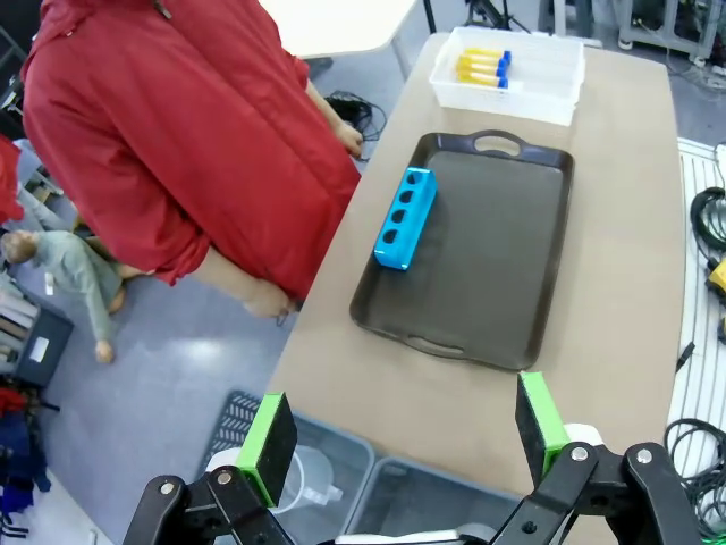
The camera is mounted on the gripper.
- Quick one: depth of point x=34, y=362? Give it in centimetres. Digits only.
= 203
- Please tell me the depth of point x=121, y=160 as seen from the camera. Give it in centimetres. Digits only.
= 50
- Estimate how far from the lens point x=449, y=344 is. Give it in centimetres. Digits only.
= 59
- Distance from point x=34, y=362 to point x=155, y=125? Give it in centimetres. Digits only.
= 253
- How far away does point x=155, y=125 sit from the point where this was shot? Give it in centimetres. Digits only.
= 50
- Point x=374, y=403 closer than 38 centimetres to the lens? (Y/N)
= N.
